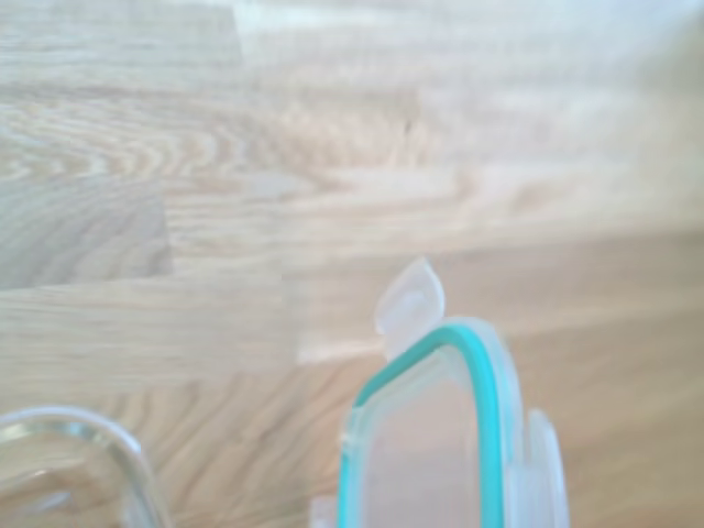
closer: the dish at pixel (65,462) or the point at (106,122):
dish at pixel (65,462)
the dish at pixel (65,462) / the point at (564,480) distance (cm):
23
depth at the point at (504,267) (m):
0.37
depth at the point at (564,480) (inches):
13
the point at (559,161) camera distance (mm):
406
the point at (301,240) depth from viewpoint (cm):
33
